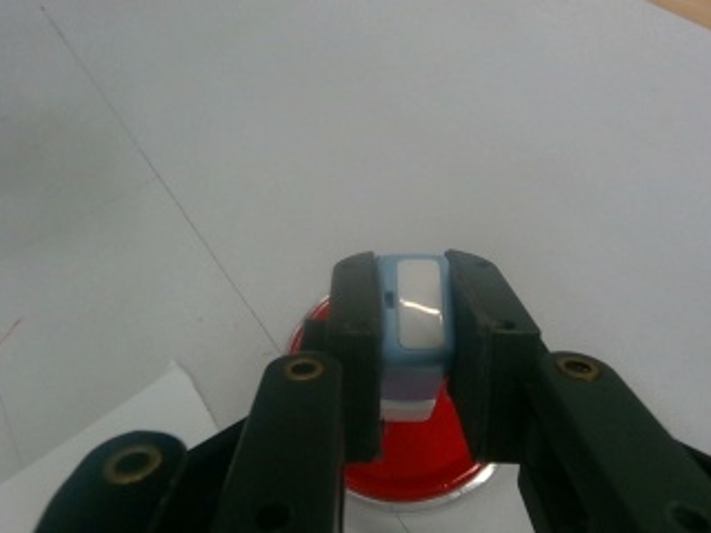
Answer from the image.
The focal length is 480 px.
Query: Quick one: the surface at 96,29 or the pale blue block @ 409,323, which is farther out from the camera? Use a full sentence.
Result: In terms of distance to the camera, between the pale blue block @ 409,323 and the surface at 96,29 the larger belongs to the surface at 96,29.
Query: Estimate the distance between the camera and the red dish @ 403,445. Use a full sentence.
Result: From the look of it, the red dish @ 403,445 is 14.8 cm from the camera.
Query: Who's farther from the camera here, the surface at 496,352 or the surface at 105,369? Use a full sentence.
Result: In this photo, of the surface at 496,352 and the surface at 105,369, the more distant one is the surface at 105,369.
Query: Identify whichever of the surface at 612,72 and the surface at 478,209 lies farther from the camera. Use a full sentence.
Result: Of the surface at 612,72 and the surface at 478,209, the more distant from the viewpoint is the surface at 612,72.
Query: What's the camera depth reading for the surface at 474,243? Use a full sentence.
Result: Looking through the camera, the surface at 474,243 is about 20.2 cm away.
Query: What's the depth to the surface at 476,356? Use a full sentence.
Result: The surface at 476,356 sits 7.6 cm from the camera.
